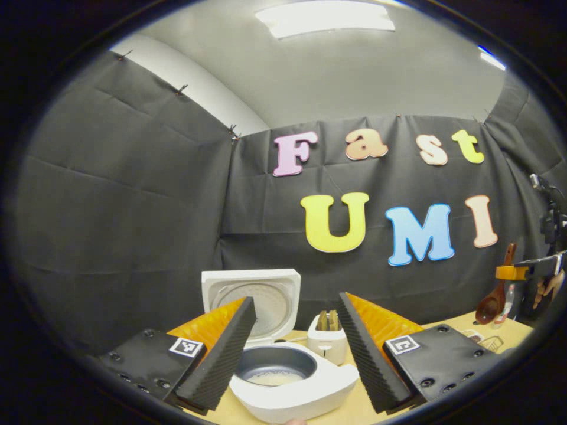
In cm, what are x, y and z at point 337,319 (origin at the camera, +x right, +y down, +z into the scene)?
(19.5, 45.2, 57.4)

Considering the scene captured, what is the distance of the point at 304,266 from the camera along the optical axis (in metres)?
0.928

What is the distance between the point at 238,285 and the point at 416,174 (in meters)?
0.979

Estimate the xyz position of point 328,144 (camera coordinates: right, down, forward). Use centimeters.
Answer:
(27.9, -48.4, 109.2)

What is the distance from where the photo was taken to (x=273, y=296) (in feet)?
1.513

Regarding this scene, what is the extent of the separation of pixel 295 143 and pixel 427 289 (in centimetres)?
125.9

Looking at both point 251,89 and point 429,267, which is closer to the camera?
point 429,267

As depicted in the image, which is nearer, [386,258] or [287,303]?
[287,303]

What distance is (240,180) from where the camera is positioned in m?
1.289

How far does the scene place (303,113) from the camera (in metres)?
2.637

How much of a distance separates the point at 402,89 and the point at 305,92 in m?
1.350

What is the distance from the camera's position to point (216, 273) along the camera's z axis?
1.374 ft

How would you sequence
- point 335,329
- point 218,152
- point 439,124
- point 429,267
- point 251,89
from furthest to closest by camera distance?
point 251,89, point 218,152, point 439,124, point 429,267, point 335,329

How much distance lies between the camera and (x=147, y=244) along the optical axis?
0.703 m

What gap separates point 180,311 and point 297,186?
1.051 meters

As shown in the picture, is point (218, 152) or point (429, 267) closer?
point (429, 267)

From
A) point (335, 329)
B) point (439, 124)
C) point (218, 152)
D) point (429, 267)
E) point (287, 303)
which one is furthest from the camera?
point (218, 152)

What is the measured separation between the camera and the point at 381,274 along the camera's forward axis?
0.760 metres

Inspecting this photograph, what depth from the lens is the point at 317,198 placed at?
1.007 metres

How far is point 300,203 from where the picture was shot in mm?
1041

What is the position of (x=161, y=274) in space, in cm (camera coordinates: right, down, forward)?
(-60.3, 33.8, 73.8)

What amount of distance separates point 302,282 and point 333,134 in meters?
1.028

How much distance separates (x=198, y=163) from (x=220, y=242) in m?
0.601
